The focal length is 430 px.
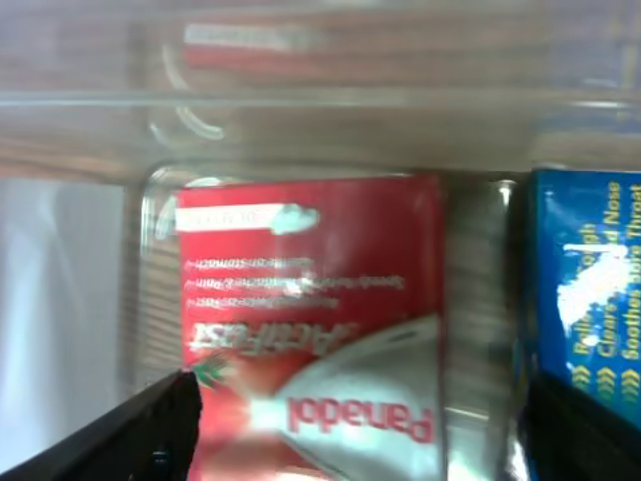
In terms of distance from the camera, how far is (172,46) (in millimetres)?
160

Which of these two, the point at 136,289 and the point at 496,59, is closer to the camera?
the point at 496,59

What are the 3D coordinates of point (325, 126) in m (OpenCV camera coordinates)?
(0.002, -0.038, 0.145)

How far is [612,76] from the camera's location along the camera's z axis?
11.8 cm

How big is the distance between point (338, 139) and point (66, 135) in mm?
110

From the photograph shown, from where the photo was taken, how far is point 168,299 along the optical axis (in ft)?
0.546

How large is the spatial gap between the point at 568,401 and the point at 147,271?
0.477 ft

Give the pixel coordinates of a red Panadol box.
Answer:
(314,289)

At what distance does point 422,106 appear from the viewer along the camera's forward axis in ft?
0.442

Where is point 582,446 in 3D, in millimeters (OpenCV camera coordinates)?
(42, 33, 66)

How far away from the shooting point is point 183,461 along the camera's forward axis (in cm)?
9.2

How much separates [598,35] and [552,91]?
0.020 meters

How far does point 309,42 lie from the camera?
145 mm

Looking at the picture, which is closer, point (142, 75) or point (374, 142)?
point (374, 142)

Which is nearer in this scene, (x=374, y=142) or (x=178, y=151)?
(x=374, y=142)

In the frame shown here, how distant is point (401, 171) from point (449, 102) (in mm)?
26

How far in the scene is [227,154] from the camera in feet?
0.511

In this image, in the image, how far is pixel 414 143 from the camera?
0.136 m

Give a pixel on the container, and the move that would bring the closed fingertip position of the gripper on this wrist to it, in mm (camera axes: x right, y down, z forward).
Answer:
[333,108], offset (-3, -78, 49)
